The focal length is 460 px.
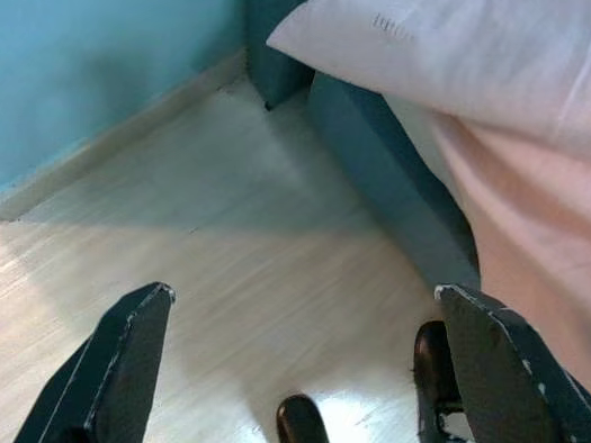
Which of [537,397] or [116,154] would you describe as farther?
[116,154]

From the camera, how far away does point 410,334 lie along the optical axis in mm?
708

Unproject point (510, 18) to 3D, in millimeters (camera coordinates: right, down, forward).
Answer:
(110, -105, 242)

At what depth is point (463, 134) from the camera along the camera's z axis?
0.32 meters

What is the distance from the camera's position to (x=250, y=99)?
766mm

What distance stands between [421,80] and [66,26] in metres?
0.34

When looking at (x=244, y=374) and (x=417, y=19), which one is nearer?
(x=417, y=19)

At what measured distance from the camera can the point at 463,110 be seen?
0.913 ft

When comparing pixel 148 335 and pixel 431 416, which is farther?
pixel 431 416

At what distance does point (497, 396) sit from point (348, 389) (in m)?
0.62

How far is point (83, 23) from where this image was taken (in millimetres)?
429

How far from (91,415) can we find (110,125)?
2.057ft

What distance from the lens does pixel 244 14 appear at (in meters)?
0.60

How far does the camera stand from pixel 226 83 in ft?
2.50

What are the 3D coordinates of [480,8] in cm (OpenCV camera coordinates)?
(9.8, -11.4, 25.0)

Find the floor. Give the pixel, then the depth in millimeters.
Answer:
(193, 262), 689 millimeters

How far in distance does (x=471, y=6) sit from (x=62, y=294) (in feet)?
2.09

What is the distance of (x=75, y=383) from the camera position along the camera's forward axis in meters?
0.07
